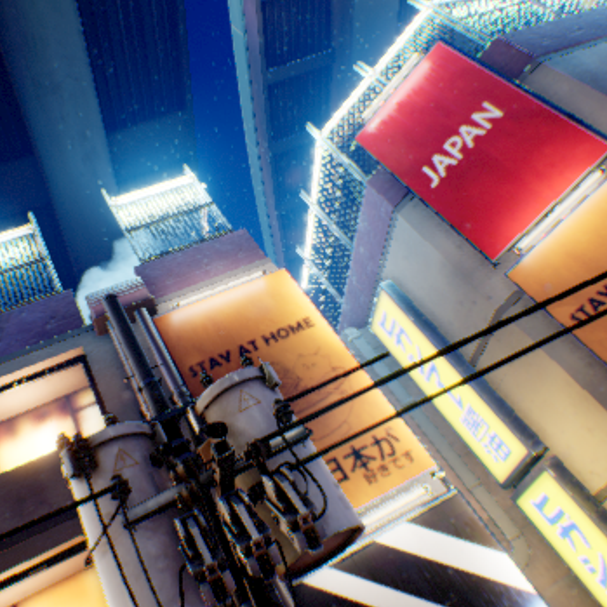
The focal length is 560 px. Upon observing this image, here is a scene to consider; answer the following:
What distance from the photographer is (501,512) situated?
38.1 feet

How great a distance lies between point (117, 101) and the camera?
21615mm

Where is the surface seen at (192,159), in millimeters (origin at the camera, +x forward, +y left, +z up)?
(25419, 5302, 6797)

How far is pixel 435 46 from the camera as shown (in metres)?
11.9

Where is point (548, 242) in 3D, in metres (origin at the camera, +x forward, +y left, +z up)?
(9.94, -4.07, 1.05)

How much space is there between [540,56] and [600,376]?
6089 millimetres

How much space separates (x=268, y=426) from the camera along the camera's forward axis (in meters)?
4.76

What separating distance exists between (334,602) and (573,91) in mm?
9290

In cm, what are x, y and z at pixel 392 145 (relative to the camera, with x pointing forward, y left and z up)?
(1202, -182, 338)

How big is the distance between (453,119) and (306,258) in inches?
260

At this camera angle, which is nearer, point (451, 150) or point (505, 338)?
point (505, 338)

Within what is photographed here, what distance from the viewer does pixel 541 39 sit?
1145cm

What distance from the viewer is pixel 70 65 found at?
708 inches

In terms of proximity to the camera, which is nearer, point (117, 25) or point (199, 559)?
point (199, 559)

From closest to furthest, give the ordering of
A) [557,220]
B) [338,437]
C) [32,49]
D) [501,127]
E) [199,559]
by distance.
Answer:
1. [199,559]
2. [338,437]
3. [557,220]
4. [501,127]
5. [32,49]

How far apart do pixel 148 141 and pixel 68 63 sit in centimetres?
569

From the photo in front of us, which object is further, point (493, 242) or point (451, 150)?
point (451, 150)

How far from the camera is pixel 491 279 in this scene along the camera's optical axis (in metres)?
10.5

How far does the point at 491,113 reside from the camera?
35.9ft

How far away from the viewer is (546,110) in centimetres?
1039

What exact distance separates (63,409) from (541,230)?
8895mm

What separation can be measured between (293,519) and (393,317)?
9.76 meters

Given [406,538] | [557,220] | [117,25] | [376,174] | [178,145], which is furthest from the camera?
[178,145]
